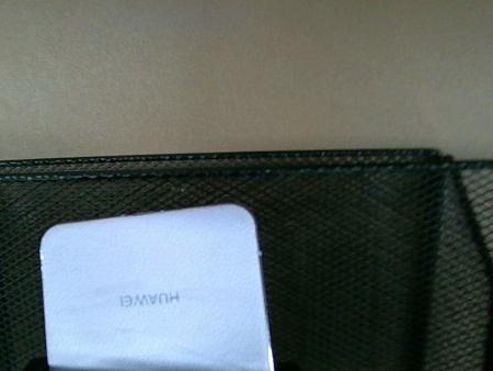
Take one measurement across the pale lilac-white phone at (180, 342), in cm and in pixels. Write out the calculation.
Real size ≈ 8.1 cm
Endpoints: (48, 355), (270, 334)
Size in pixels = sqrt((270 - 48)^2 + (355 - 334)^2) = 223 px
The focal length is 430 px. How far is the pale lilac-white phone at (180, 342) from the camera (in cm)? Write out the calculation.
Depth = focal length * real size / size in pixels = 430 * 8.1 / 223 = 15.6 cm
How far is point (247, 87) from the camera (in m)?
0.209
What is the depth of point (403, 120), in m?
0.207
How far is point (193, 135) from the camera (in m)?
0.216
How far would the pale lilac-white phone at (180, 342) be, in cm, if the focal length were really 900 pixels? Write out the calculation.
Depth = focal length * real size / size in pixels = 900 * 8.1 / 223 = 32.7 cm
